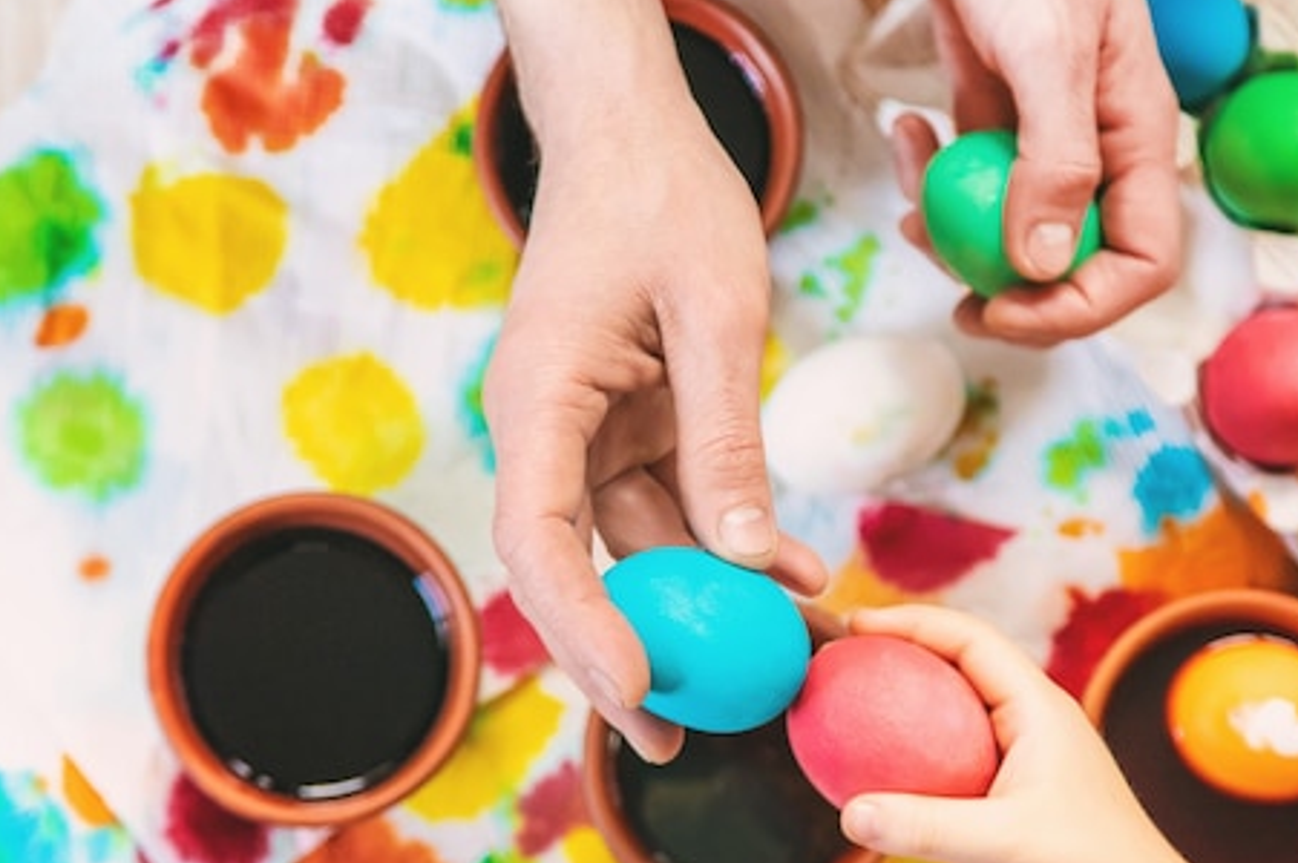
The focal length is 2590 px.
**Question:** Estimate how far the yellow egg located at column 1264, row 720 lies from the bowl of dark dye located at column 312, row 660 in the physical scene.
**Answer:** 26.9 centimeters

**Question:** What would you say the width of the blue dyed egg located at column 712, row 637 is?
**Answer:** 4.3 centimeters

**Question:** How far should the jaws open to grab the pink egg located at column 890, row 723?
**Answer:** 5.1 centimeters

